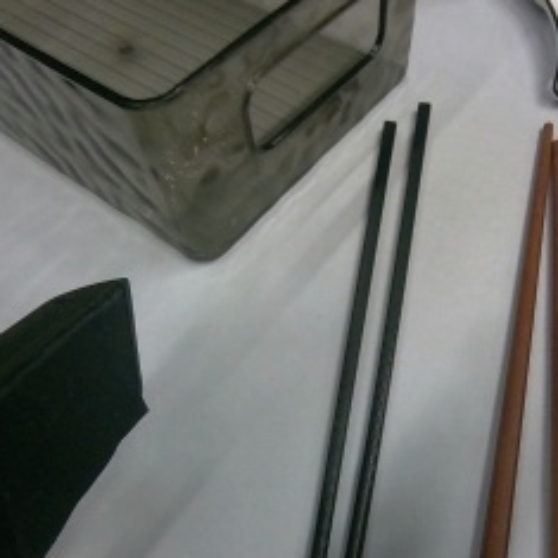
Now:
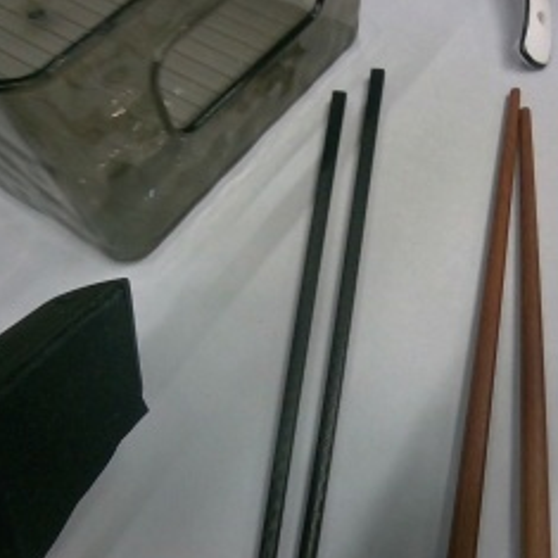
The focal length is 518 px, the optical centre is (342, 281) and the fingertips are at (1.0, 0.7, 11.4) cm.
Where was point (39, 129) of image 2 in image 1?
[155, 141]
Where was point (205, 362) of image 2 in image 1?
[269, 351]
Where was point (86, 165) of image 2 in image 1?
[185, 173]
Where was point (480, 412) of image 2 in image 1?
[514, 403]
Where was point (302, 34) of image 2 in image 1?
[361, 71]
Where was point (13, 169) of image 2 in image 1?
[118, 177]
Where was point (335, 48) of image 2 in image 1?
[387, 84]
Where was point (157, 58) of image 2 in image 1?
[249, 87]
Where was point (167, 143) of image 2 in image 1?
[247, 159]
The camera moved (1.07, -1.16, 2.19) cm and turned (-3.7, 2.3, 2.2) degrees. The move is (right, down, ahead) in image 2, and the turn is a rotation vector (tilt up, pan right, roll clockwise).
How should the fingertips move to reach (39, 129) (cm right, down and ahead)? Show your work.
Match in image 1: (155, 141)
Lens distortion: small
Corrected for the turn = (155, 141) rotated by (3.7, -2.3, -2.2) degrees = (121, 110)
Disparity in x = 121 - 39 = 82 px
Pixels from centre = 121 - 342 = -221 px
Depth = (focal length × move right - pixels from centre × move ahead) / disparity = (518 × 1.07 - (-221) × 2.19) / 82 = (554.26 - (-483.99)) / 82 = 1038.25 / 82 = 12.7 cm
Right of the camera = (x - centre x) × depth / focal length = (39 - 342) × 12.7 / 518 = -7.4 cm
Down from the camera = (y - centre y) × depth / focal length = (129 - 281) × 12.7 / 518 = -3.7 cm
Offset = (right, down, depth) - fingertips = (-7.4, -3.7, 12.7) - (1.0, 0.7, 11.4) = (-8.4, -4.4, 1.3) cm
Would closing now pinch that exact spot? no
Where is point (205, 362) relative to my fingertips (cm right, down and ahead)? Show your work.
Match in image 1: (269, 351)
Lens distortion: small
Corrected for the turn = (269, 351) rotated by (3.7, -2.3, -2.2) degrees = (250, 321)
Disparity in x = 250 - 205 = 45 px
Pixels from centre = 250 - 342 = -92 px
Depth = (focal length × move right - pixels from centre × move ahead) / disparity = (518 × 1.07 - (-92) × 2.19) / 45 = (554.26 - (-201.48)) / 45 = 755.74 / 45 = 16.8 cm
Right of the camera = (x - centre x) × depth / focal length = (205 - 342) × 16.8 / 518 = -4.4 cm
Down from the camera = (y - centre y) × depth / focal length = (362 - 281) × 16.8 / 518 = 2.6 cm
Offset = (right, down, depth) - fingertips = (-4.4, 2.6, 16.8) - (1.0, 0.7, 11.4) = (-5.4, 1.9, 5.4) cm
Would closing now pinch that exact spot? no
